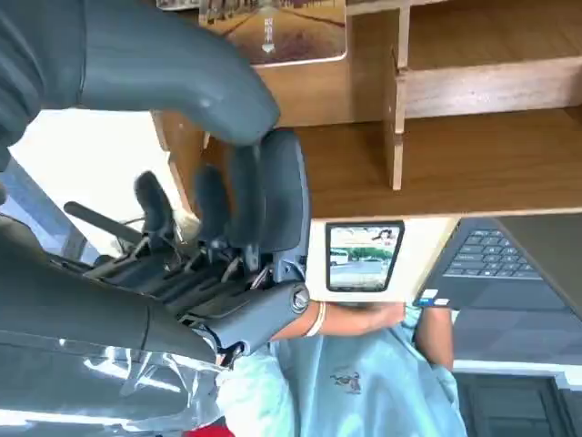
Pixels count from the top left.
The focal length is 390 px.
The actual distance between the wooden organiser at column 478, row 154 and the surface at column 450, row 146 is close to 0.6 inches.
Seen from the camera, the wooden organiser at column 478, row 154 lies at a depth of 7.8 inches.
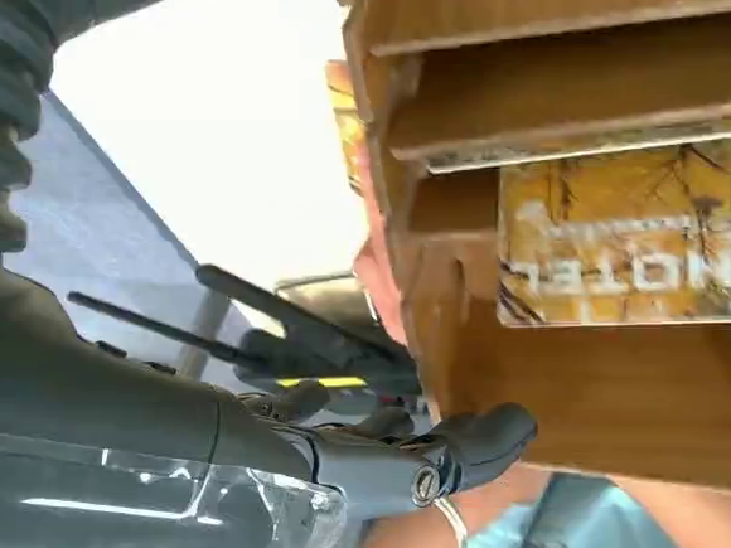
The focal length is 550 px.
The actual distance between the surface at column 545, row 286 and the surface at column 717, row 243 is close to 1.5 inches.
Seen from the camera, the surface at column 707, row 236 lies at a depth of 4.5 inches.
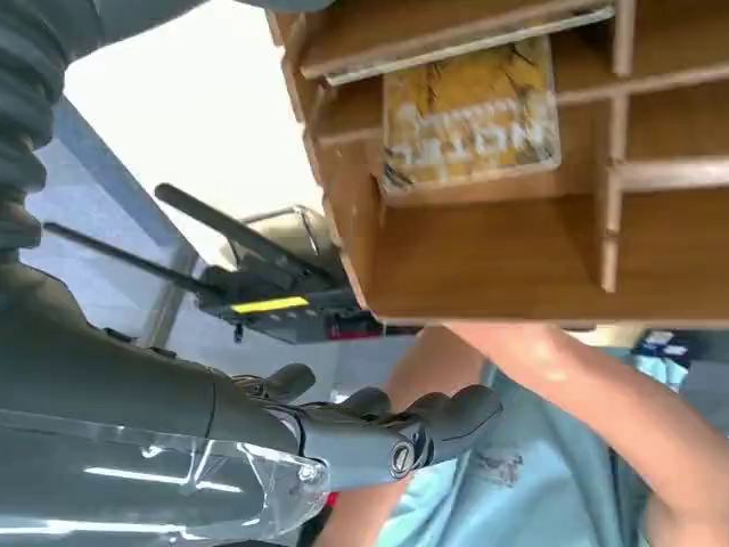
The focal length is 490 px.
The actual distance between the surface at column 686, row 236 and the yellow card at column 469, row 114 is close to 4.4 inches.
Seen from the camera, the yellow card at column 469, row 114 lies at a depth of 6.2 inches.
